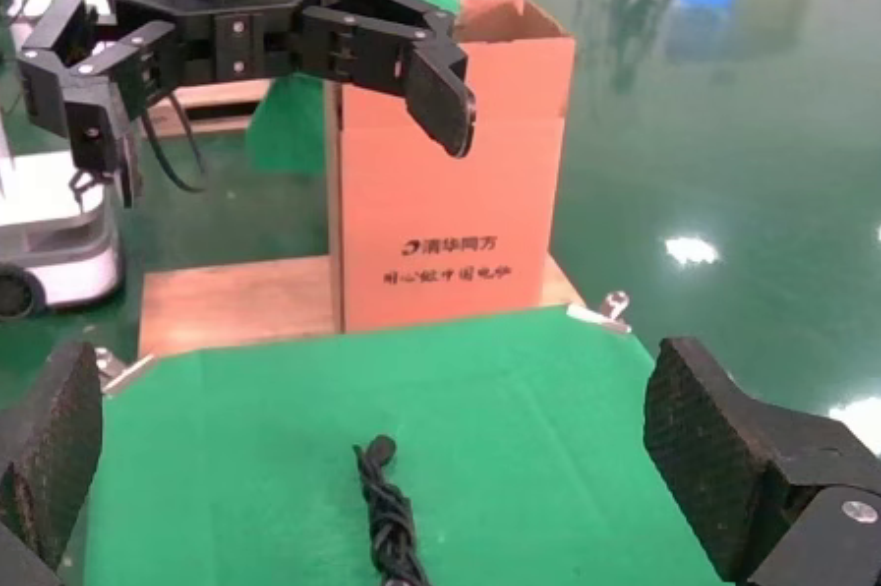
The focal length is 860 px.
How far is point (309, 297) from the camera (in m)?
2.069
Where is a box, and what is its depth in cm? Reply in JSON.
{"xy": [437, 215], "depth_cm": 148.5}
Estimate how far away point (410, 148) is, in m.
1.412
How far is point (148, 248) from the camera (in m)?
2.353
